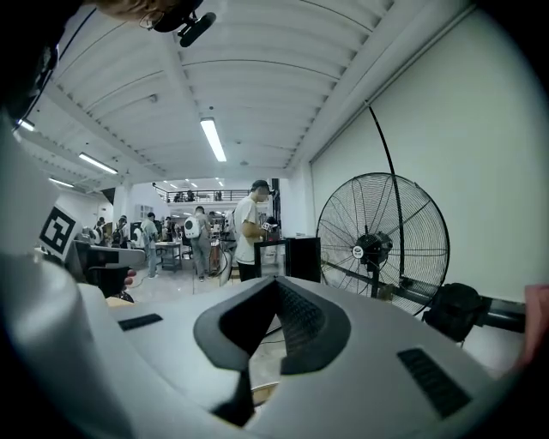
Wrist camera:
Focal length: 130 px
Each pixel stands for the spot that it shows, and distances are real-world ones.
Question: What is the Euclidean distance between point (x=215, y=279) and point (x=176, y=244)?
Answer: 1.55 m

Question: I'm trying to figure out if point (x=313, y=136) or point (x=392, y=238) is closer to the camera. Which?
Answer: Closer: point (x=392, y=238)

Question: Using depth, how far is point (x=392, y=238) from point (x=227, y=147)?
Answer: Roughly 3.04 m in a straight line.

